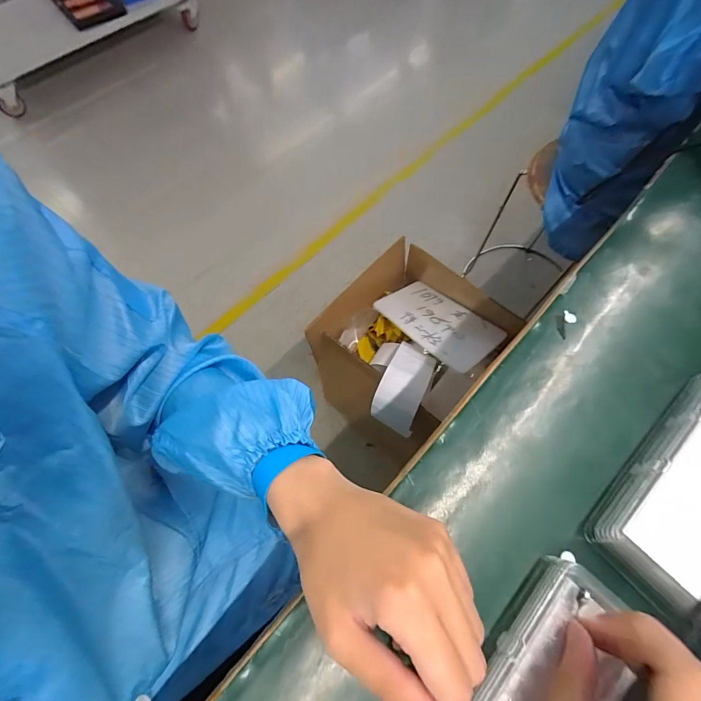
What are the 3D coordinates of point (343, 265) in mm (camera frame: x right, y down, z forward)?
(-22, -260, 1124)

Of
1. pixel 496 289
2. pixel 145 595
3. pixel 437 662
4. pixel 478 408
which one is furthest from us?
pixel 496 289

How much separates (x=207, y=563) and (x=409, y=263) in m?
0.664

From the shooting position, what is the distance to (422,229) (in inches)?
51.55

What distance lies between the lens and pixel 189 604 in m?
0.362

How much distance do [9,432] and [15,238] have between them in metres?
0.111

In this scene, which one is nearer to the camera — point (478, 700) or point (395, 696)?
point (395, 696)

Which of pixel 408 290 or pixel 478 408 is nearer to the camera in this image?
pixel 478 408

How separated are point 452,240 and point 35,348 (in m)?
1.280

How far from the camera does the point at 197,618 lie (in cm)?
35.8

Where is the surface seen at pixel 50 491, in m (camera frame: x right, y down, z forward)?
(-0.198, 0.093, 0.242)

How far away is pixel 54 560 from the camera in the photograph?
9.93 inches

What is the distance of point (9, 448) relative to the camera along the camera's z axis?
0.213 m

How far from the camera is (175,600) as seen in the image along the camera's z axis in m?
0.337

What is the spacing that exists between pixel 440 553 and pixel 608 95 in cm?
71.0

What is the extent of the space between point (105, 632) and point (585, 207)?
898 millimetres

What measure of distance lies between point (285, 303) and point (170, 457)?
863 millimetres

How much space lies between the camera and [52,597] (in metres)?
0.247

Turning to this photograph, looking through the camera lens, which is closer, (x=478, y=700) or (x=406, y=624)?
(x=406, y=624)

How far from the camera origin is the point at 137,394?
305mm

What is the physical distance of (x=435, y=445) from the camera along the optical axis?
0.270 metres

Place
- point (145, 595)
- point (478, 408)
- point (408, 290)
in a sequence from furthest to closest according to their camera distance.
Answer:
1. point (408, 290)
2. point (145, 595)
3. point (478, 408)

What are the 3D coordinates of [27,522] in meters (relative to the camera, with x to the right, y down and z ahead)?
(-0.205, 0.109, 0.233)
